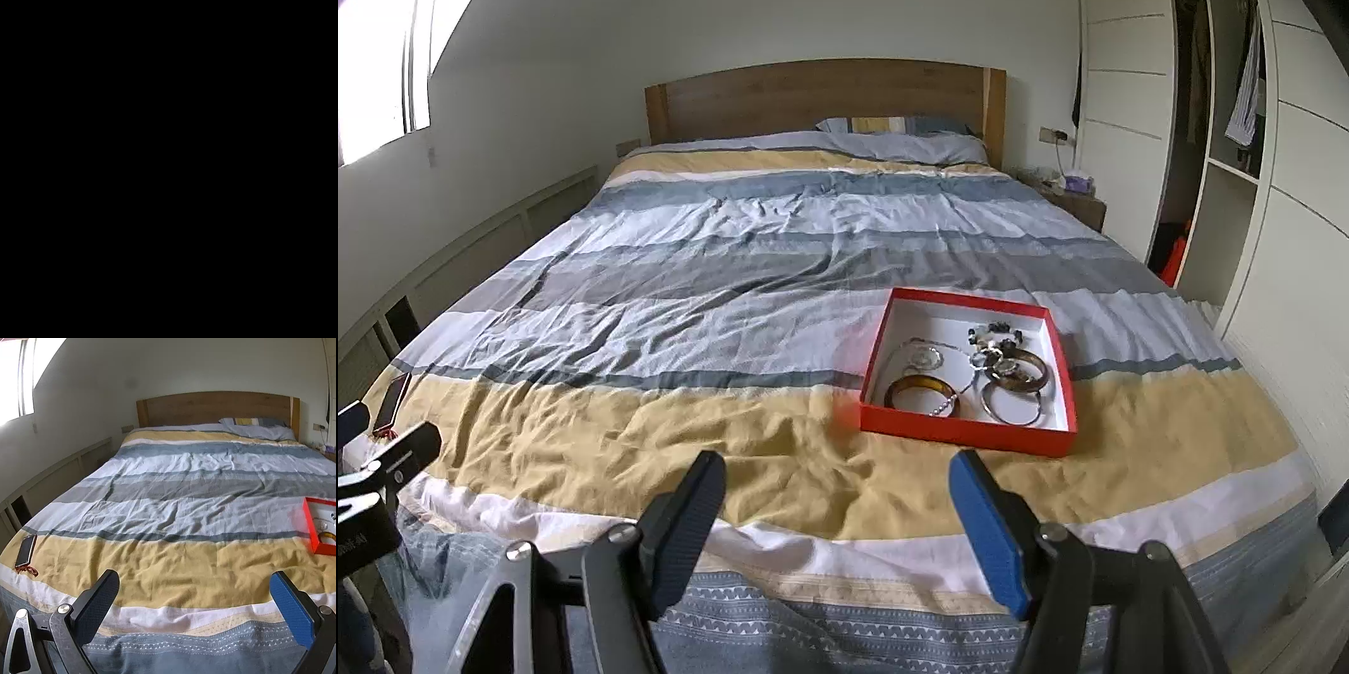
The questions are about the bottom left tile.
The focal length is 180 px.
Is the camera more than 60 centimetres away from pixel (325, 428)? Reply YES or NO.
YES.
